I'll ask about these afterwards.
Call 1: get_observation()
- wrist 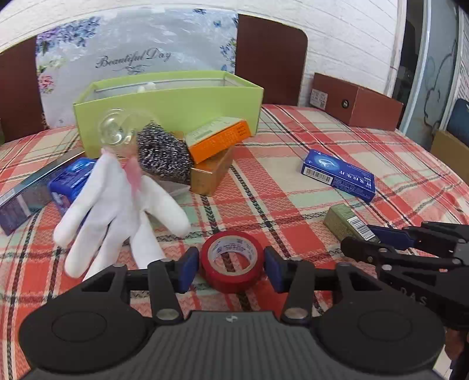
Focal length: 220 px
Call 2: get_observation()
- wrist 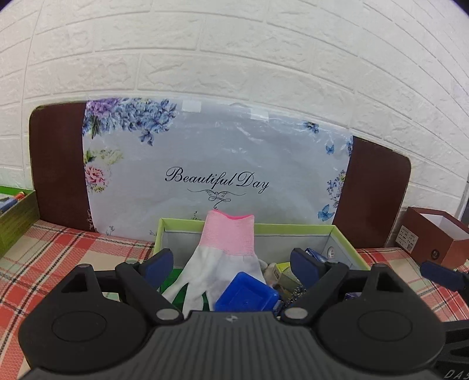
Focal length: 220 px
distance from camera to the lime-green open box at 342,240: 30.2 cm
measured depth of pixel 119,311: 5.6 cm
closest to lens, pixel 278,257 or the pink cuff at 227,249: the pink cuff at 227,249
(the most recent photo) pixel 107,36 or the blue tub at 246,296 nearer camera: the blue tub at 246,296
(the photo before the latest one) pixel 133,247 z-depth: 15.0 cm
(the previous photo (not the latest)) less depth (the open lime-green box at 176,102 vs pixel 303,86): the open lime-green box at 176,102
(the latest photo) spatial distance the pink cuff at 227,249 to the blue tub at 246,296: 7.0 cm
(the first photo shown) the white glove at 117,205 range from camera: 15.2 cm
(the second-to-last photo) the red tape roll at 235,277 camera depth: 13.3 cm
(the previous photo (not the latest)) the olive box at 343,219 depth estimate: 18.5 cm
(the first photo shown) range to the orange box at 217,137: 20.7 cm
